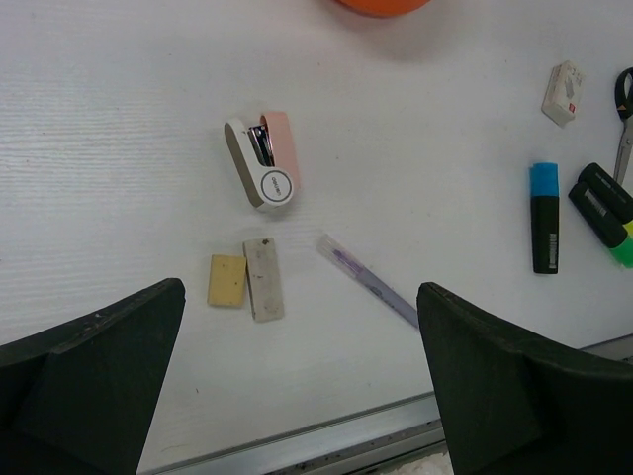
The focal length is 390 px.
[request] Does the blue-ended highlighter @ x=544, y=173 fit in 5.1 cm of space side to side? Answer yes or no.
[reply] Yes.
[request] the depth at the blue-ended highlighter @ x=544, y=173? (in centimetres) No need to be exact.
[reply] 36 cm.
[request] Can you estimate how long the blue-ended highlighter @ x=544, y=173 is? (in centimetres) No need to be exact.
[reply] 10 cm.
